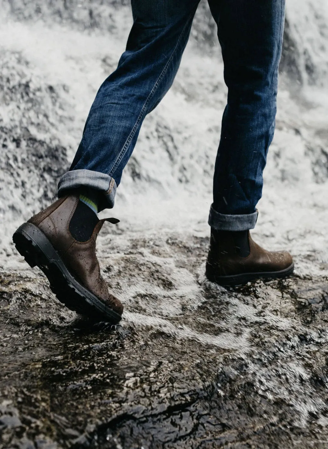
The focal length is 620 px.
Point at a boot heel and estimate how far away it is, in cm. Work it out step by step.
Location: (25, 248)
Opposite edges: (16, 231), (35, 266)
Size in pixels = √((35 - 16)² + (266 - 231)²) = 40 px
Physical size ≈ 8.7 cm
Distance from the camera = focal length × physical size / size in pixels = 620 × 8.7 / 40 = 134.8 cm
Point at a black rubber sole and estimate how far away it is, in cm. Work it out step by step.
Location: (60, 275)
Opposite edges: (17, 230), (111, 323)
Size in pixels = √((111 - 17)² + (323 - 230)²) = 132 px
Physical size ≈ 29.0 cm
Distance from the camera = focal length × physical size / size in pixels = 620 × 29.0 / 132 = 136.2 cm
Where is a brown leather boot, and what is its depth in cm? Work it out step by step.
Location: (68, 260)
Opposite edges: (38, 214), (112, 323)
Size in pixels = √((112 - 38)² + (323 - 214)²) = 132 px
Physical size ≈ 29.2 cm
Distance from the camera = focal length × physical size / size in pixels = 620 × 29.2 / 132 = 137.2 cm
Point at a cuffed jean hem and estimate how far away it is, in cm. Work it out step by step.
Location: (91, 182)
Opposite edges: (61, 177), (115, 192)
Size in pixels = √((115 - 61)² + (192 - 177)²) = 56 px
Physical size ≈ 12.6 cm
Distance from the camera = focal length × physical size / size in pixels = 620 × 12.6 / 56 = 139.5 cm
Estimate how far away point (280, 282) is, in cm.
185.5
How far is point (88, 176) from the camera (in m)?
1.388
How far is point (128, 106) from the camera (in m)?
1.465
